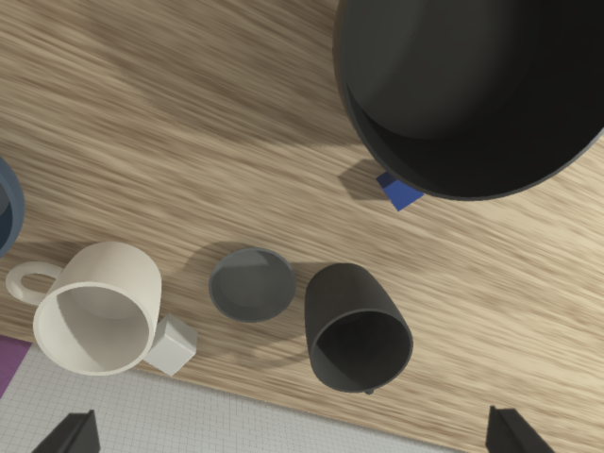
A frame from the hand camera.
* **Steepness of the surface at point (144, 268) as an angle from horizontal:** 87 degrees
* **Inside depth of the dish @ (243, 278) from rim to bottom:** 13 mm
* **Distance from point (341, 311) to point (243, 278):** 113 mm
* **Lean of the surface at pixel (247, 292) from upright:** 90 degrees
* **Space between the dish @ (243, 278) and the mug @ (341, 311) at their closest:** 11 mm
